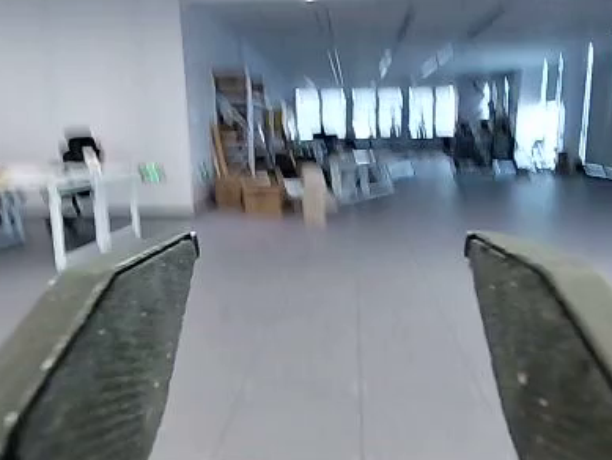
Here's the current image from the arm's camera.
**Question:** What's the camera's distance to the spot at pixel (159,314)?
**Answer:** 3.4 inches.

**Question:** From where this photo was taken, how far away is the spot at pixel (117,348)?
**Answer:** 2.8 inches.

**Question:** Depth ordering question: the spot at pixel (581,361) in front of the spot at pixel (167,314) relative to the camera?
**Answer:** Yes.

